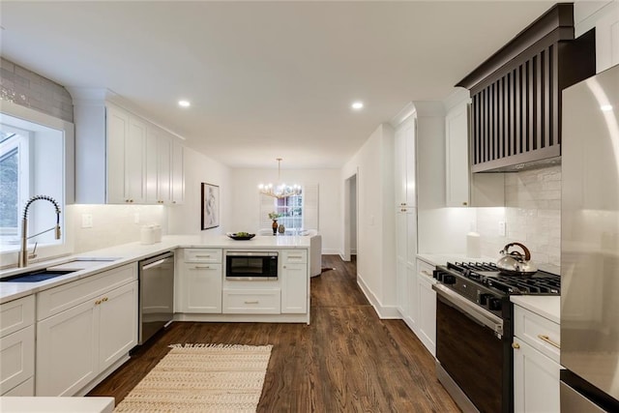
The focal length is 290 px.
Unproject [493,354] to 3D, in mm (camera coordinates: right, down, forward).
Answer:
(1060, 852, 1690)

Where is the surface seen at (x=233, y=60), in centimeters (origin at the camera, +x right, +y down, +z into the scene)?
(-56, -109, 218)

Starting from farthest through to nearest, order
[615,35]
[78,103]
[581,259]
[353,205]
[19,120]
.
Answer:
[353,205] > [78,103] > [19,120] > [615,35] > [581,259]

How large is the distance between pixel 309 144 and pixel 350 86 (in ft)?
8.24

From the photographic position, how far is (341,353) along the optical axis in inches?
112

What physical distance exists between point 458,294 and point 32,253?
328cm

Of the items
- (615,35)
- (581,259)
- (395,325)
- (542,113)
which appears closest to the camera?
(581,259)

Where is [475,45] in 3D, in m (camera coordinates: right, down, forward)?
(1.13, -1.09, 2.00)

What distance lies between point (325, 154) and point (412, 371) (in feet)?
14.4

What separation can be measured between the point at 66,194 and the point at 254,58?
217 cm

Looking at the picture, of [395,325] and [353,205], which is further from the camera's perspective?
[353,205]

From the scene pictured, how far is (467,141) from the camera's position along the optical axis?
2.70 meters

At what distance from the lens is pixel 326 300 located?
14.6 feet

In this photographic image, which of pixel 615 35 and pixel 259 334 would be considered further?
pixel 259 334

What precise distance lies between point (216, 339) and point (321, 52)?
2915 millimetres

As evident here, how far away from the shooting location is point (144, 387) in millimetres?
2275

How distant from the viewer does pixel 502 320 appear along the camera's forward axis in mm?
1629

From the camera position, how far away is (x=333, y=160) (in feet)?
22.4

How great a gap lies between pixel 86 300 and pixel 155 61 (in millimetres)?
1839

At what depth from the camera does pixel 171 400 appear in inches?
83.9

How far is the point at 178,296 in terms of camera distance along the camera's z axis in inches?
139

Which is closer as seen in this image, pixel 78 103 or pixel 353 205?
pixel 78 103

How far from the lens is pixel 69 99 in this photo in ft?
9.16
